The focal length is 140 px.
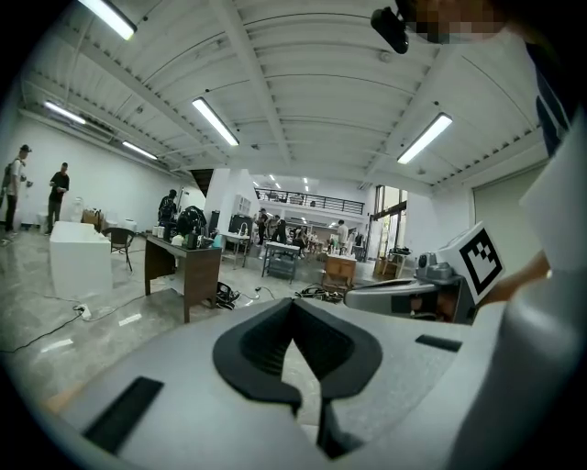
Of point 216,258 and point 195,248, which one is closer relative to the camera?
point 195,248

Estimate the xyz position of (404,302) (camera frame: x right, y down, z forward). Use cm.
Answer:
(12.6, 7.8, 11.8)

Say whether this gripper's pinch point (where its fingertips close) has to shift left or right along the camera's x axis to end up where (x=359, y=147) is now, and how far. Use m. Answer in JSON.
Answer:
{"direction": "right", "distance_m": 1.318}

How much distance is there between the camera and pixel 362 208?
5.378m

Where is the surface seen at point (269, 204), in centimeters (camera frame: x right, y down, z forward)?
(-88.8, -113.5, 552.6)

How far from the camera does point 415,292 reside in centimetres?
11.5

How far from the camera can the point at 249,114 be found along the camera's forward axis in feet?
6.083

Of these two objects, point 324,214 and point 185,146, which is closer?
point 185,146

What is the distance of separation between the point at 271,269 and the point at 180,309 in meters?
2.131

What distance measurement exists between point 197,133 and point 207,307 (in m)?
3.367

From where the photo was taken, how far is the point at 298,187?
5.360 metres

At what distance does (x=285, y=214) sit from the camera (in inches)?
217.64

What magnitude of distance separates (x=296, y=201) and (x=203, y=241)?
4.631 meters

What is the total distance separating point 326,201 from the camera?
17.805ft

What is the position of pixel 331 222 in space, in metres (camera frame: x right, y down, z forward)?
(1.634, -0.381, 5.431)

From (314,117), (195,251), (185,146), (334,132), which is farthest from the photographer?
(185,146)

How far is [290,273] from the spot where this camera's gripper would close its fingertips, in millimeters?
3138

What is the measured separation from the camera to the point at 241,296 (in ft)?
6.128

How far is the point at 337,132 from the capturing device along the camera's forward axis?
2.027 meters

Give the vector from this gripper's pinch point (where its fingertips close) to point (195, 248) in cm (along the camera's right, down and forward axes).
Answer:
(-84.7, 9.1, 96.7)

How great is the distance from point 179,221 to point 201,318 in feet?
3.371

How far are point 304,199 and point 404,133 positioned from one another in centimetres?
413.8

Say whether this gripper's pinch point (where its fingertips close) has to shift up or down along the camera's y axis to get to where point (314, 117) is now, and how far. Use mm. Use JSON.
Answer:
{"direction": "up", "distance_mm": 1855}

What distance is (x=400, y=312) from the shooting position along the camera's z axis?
0.389 feet

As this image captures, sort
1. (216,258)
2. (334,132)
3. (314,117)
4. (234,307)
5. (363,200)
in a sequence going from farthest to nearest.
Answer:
(363,200), (334,132), (314,117), (234,307), (216,258)

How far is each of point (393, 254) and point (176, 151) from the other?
6.844 meters

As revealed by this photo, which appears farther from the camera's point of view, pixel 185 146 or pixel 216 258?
pixel 185 146
